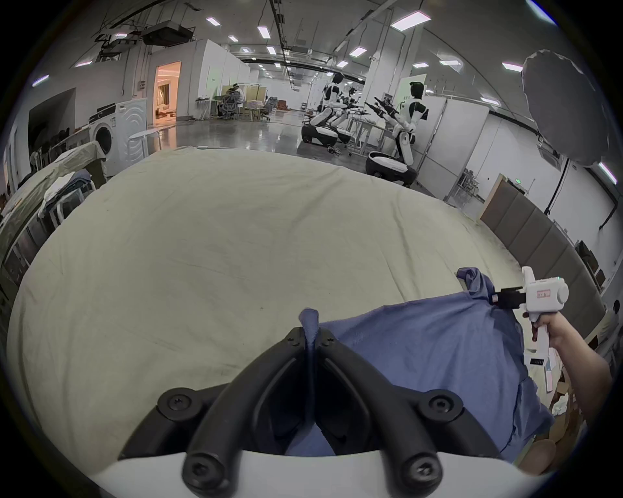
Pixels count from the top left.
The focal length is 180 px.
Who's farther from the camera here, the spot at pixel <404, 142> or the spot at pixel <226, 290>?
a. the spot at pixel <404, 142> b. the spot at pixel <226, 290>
a.
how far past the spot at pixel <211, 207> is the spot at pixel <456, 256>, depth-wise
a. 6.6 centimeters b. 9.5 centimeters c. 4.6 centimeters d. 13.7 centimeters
b.
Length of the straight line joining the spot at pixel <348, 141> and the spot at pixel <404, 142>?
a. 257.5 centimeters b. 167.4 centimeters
a.
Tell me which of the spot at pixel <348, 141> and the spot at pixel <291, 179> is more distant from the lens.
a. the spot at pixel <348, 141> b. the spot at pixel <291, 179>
a.
